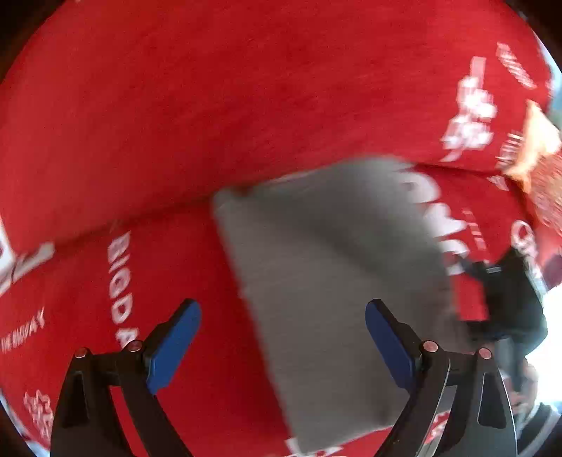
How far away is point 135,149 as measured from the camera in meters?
0.136

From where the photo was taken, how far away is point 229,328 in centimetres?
20.3

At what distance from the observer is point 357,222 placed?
9.69 inches

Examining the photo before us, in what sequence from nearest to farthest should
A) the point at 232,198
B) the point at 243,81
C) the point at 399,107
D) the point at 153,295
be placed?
the point at 243,81
the point at 399,107
the point at 153,295
the point at 232,198

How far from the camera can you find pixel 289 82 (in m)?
0.135

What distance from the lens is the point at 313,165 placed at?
0.241m

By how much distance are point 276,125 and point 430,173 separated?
1.112 ft

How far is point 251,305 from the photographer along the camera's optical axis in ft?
0.698

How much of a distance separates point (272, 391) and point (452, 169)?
1.698ft

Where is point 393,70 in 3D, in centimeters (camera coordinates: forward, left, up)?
(13.3, -9.9, 15.1)

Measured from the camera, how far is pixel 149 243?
24.0cm

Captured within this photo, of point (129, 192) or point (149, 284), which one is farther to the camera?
point (149, 284)

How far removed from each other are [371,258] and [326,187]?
0.330ft

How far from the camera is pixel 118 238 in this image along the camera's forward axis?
23.7cm

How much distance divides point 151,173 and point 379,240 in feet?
0.829

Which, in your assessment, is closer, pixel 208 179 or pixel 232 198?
pixel 208 179

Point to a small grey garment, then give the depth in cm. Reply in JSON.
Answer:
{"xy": [330, 274], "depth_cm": 22.8}

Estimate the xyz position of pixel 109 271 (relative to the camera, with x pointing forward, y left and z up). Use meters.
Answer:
(0.221, 0.230, -0.043)
